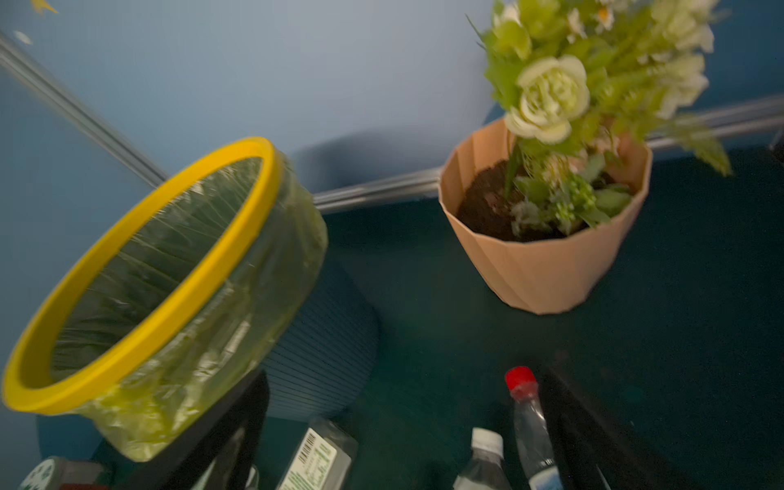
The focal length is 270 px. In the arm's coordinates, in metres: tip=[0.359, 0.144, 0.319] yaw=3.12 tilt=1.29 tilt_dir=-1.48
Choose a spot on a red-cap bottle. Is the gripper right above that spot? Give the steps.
Red-cap bottle: at (521, 380)
Where the gripper would land: (495, 476)
Gap right in the picture ≈ 0.047 m
Gap up in the picture ≈ 0.077 m
Picture right, in the arm's axes = (cos(yaw), sin(yaw)) = (cos(3.12), sin(3.12)) = (-1.000, 0.022)
Picture up, in the arm's axes = (-sin(yaw), cos(yaw)) = (-0.022, -1.000)
Move = gap right × picture right + gap up × picture up = 0.047 × (-1.000, 0.022) + 0.077 × (-0.022, -1.000) = (-0.049, -0.076) m
Goal = tip + move = (0.359, 0.144) + (-0.049, -0.076) = (0.310, 0.068) m
Length of the move = √((-0.049)² + (-0.076)²) = 0.090 m
Lined up (within 0.02 m)? 0.090 ≥ 0.02, so no
